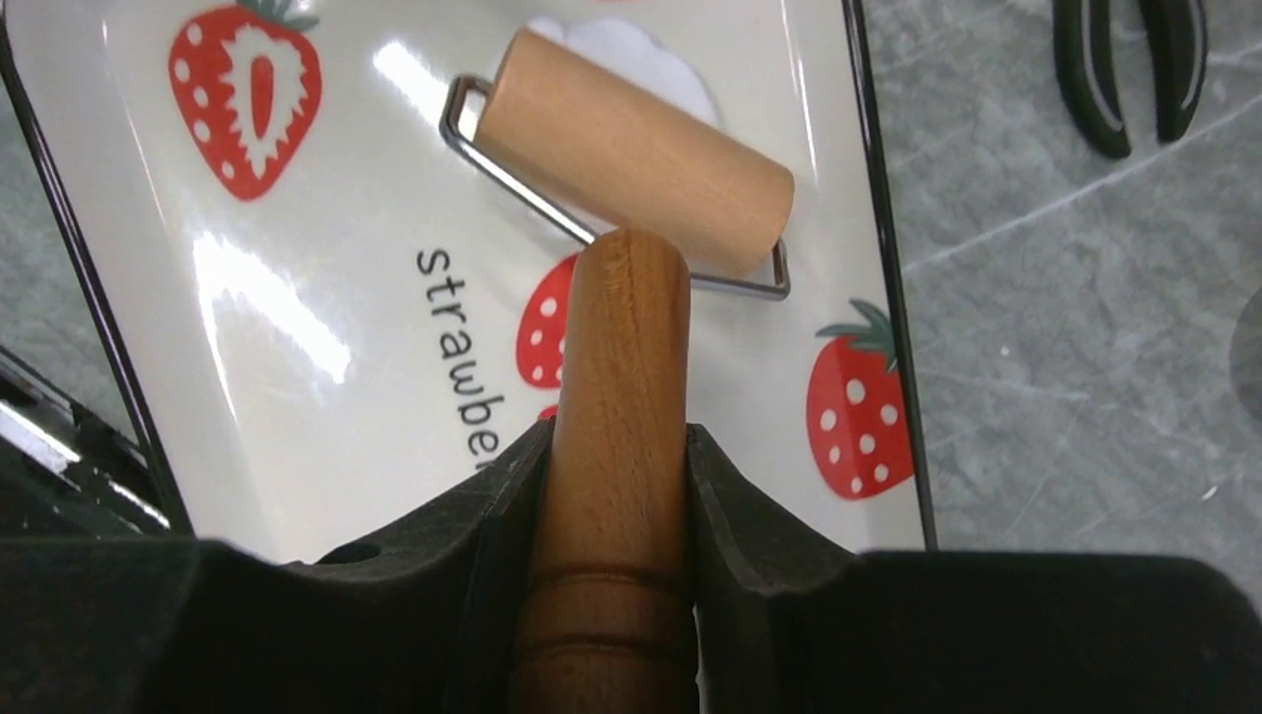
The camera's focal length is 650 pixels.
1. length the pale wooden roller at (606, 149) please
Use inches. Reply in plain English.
3.7 in, roughly.
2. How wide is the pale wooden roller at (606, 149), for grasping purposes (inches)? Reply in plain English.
Somewhere near 1.5 in.
